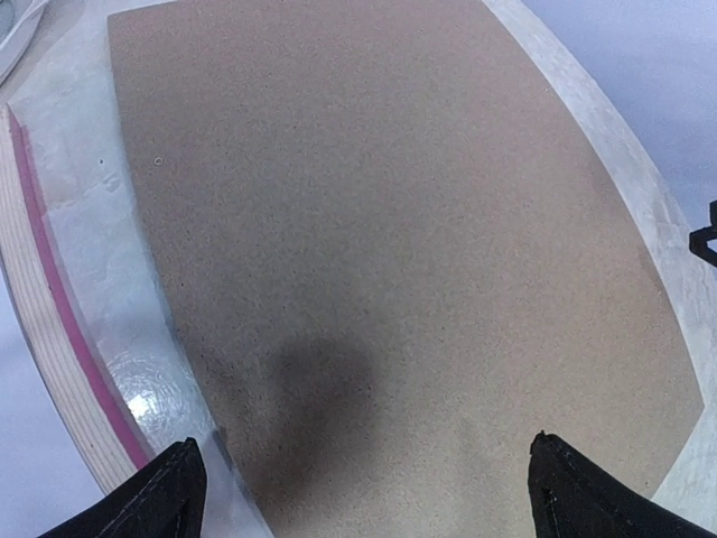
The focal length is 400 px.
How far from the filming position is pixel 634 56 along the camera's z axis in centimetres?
32.0

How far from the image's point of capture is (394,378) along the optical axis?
155 millimetres

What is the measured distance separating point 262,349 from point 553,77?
0.316 metres

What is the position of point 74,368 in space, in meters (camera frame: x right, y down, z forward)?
(-0.106, 0.036, 0.117)

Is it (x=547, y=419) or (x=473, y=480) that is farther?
(x=547, y=419)

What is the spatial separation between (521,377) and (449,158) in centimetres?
11.9

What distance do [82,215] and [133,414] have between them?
0.272ft

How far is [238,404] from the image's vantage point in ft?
0.438

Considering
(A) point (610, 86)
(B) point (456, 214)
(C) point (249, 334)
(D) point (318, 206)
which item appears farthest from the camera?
(A) point (610, 86)

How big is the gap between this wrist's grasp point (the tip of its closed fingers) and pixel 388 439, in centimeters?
5.5

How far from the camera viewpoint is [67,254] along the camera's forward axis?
0.129 metres

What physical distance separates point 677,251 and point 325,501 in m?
0.342

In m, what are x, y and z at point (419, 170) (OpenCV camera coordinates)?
(0.030, -0.050, 0.194)

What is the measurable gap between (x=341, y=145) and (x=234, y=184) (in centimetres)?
5.5

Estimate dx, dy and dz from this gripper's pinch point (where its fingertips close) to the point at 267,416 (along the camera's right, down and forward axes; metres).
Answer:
(-0.035, 0.003, 0.041)

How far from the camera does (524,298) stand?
0.623 feet

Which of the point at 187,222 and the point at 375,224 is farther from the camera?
the point at 375,224

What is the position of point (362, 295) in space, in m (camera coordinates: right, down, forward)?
(0.001, 0.010, 0.162)

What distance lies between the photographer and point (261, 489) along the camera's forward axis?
0.125m

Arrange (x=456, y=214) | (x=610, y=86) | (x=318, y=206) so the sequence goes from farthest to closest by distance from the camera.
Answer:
(x=610, y=86), (x=456, y=214), (x=318, y=206)

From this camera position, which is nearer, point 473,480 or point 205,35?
point 473,480

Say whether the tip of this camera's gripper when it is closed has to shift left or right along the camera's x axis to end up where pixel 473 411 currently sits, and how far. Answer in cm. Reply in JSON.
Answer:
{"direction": "right", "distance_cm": 4.8}

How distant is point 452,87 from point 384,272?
0.139m

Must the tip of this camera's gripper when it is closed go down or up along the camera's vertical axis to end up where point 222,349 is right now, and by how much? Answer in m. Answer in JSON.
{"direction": "up", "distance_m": 0.021}

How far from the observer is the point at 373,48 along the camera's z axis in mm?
220

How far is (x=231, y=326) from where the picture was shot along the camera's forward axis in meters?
0.142

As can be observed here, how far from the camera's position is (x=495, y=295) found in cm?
18.4
